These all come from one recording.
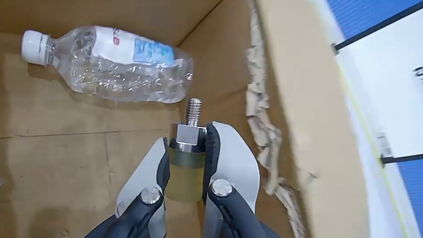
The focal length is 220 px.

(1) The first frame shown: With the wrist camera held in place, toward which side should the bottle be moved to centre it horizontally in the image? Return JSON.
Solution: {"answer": "right"}
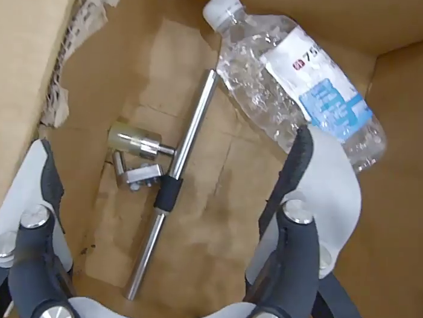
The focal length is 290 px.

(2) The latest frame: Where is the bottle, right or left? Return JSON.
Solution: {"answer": "right"}
